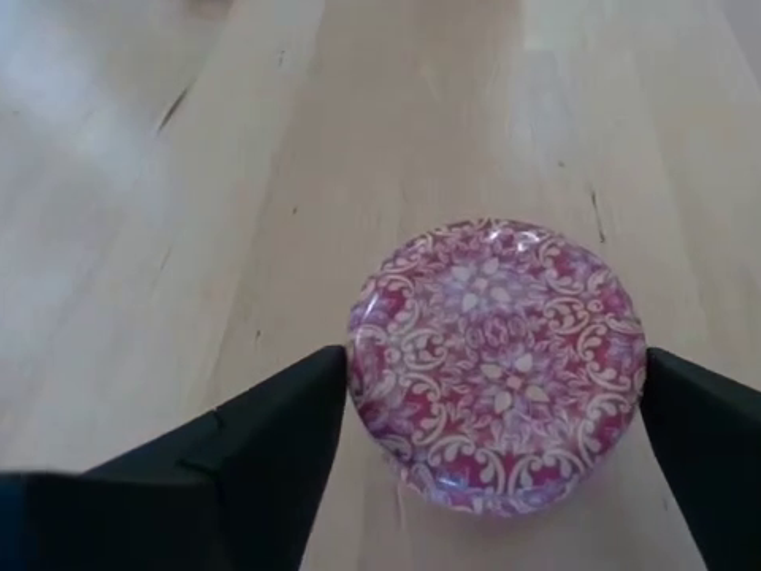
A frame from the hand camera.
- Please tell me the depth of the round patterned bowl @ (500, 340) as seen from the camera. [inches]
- about 4.0 inches
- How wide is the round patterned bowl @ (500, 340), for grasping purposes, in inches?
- about 2.3 inches
